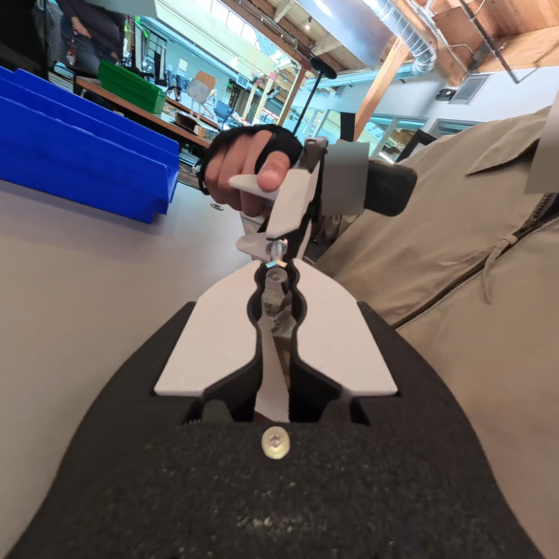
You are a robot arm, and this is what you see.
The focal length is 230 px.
From this vantage point, how far off is the surface at 226,0? Roughly 481 cm from the viewpoint.
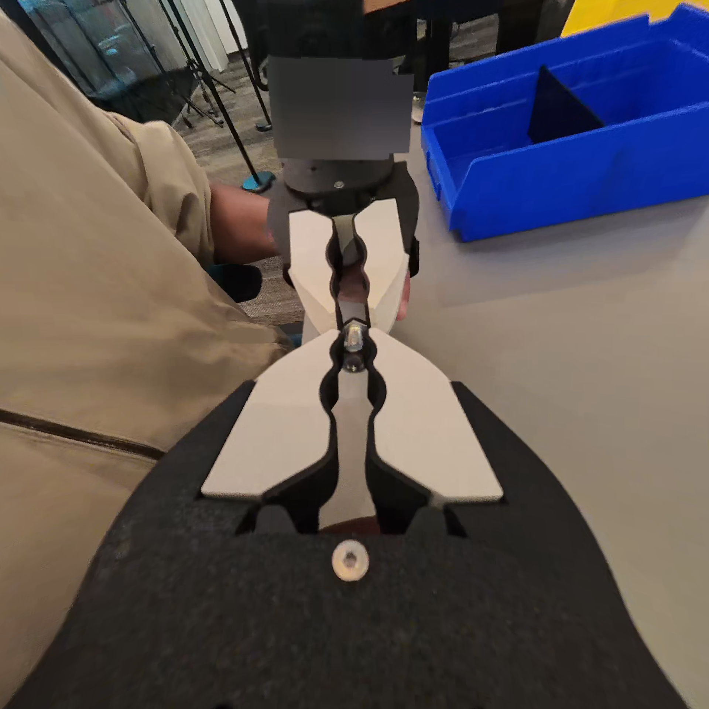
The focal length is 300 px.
From this vantage point, how far off is the surface at 253,393? Roughly 9 cm from the viewpoint.
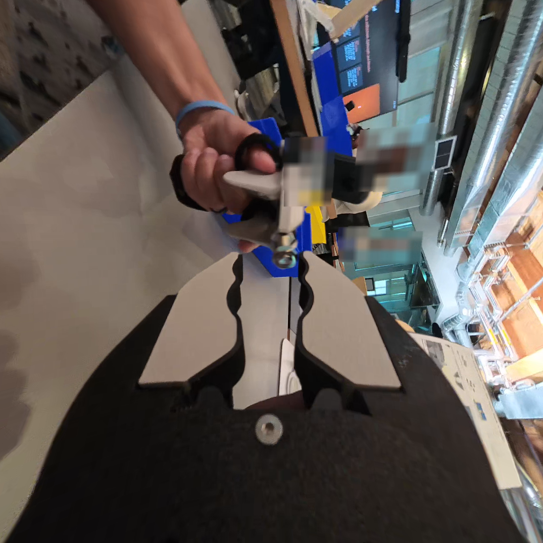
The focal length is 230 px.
From this vantage point, how far off is the surface at 209,57? Roughly 45 cm from the viewpoint.
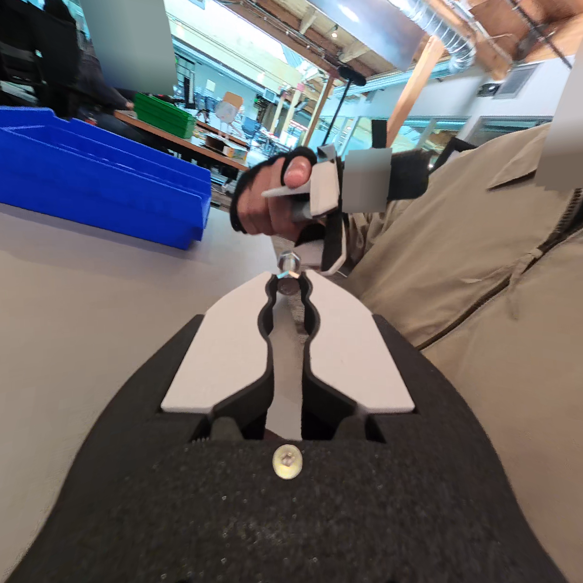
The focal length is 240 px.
From this vantage point, how far off is the surface at 383,53? Roughly 339 cm from the viewpoint.
